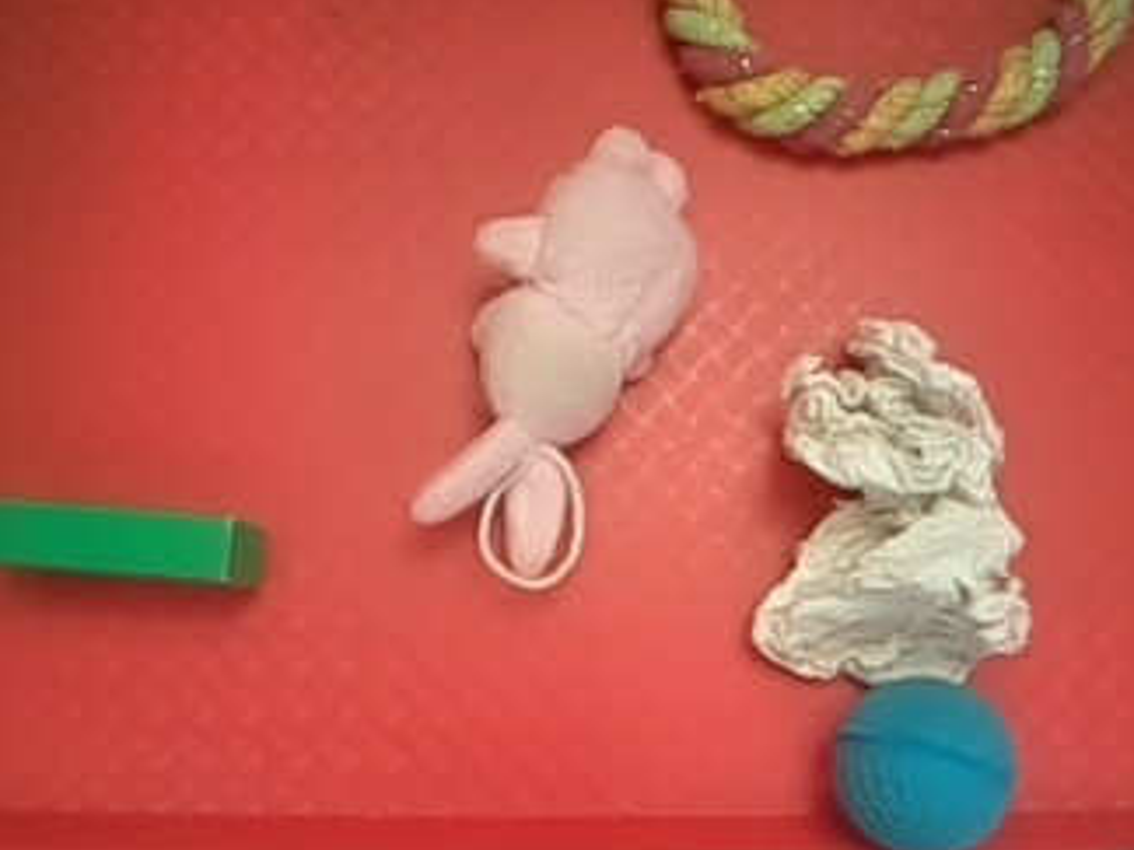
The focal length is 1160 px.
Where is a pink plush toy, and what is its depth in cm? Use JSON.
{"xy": [568, 341], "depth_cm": 26.2}
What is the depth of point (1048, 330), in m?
0.291
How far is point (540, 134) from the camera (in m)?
0.291
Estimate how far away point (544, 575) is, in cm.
27.7
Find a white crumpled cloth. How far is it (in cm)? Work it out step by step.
Position in the image: (897, 515)
Edges: (892, 323), (892, 680)
Size in the image = 680 − 323 = 357 px
Real size ≈ 8.6 cm
Depth = focal length × real size ÷ size in the image = 1160 × 8.6 ÷ 357 = 27.9 cm
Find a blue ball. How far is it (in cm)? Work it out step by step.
Position in the image: (922, 771)
Edges: (834, 769), (1016, 769)
Size in the image = 1016 − 834 = 182 px
Real size ≈ 4.2 cm
Depth = focal length × real size ÷ size in the image = 1160 × 4.2 ÷ 182 = 26.8 cm
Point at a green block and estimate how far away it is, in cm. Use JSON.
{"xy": [117, 547], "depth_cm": 25.6}
